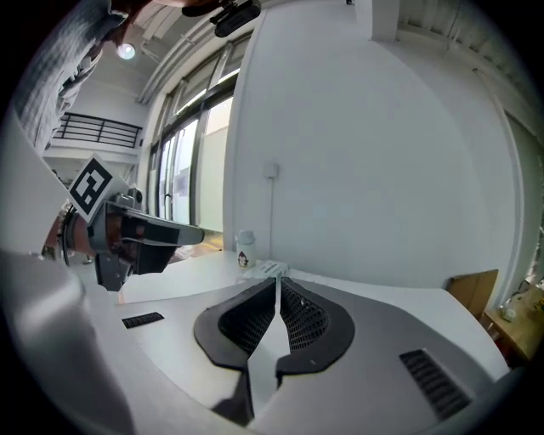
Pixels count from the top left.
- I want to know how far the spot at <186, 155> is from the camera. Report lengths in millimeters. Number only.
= 1603
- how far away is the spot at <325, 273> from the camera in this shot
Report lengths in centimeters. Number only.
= 60.1
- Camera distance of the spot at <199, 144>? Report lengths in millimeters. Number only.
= 1460
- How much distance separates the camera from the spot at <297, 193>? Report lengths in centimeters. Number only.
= 65.6
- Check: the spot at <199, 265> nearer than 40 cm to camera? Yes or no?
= no
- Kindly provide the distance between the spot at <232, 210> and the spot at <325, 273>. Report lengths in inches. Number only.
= 26.6
